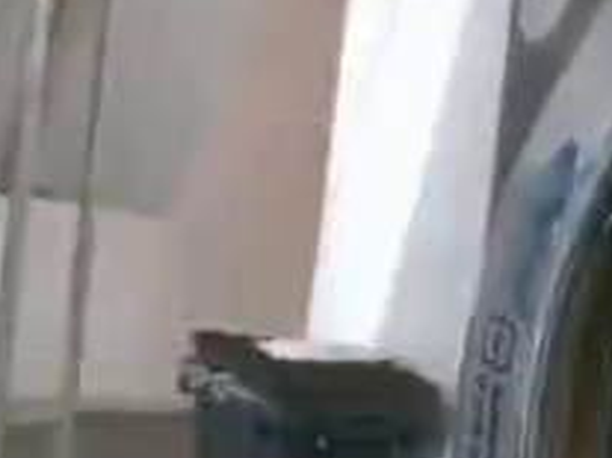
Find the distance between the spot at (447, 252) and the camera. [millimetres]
Around 1799 millimetres
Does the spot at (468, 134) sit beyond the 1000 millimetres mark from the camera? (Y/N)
Y
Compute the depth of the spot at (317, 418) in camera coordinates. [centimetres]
Around 158.6 centimetres
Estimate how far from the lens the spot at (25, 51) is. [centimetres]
Around 149.7 centimetres
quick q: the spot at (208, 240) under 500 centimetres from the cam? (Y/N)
Y
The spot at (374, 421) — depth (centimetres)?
Around 164.1 centimetres
